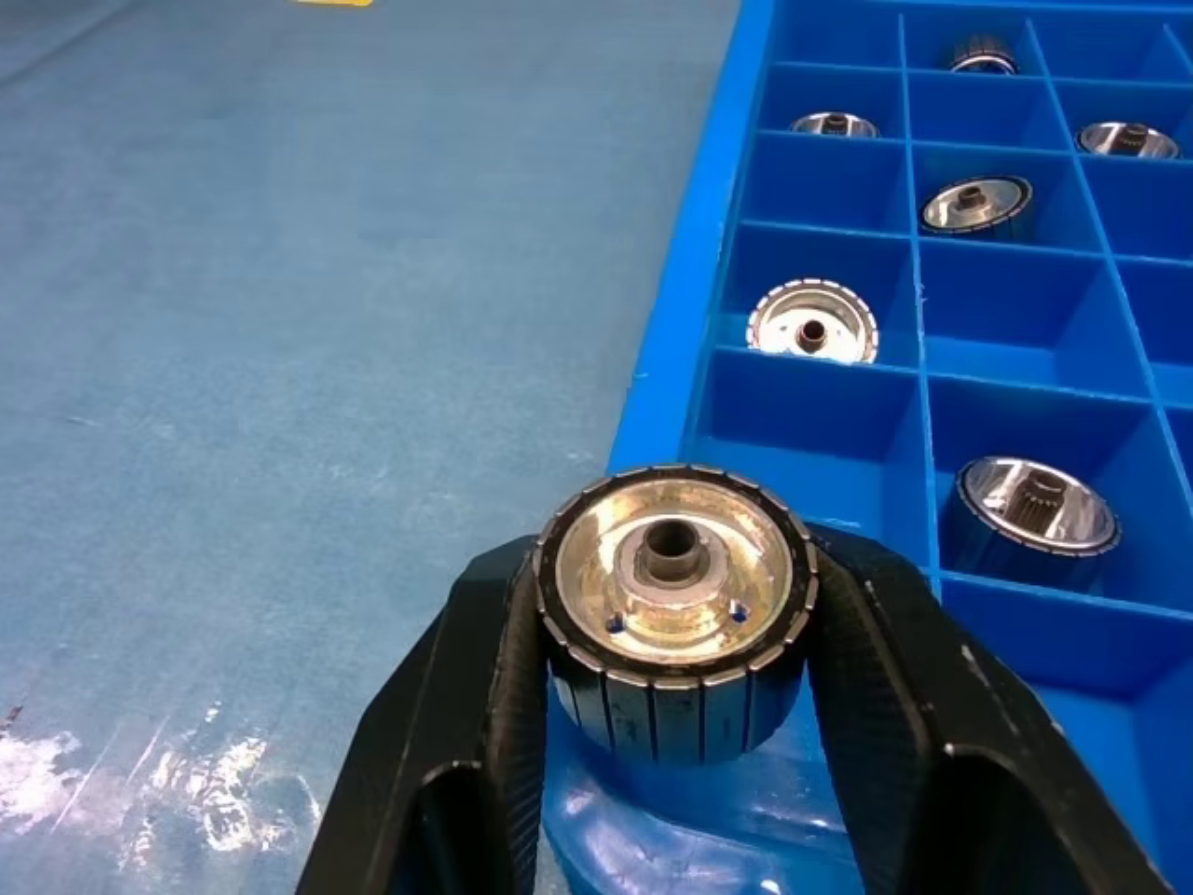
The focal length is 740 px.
The span of the metal roller at (677, 569) from edge to edge is 3.2 centimetres.
The range from the camera to the metal roller at (677, 569) is 9.3 centimetres.
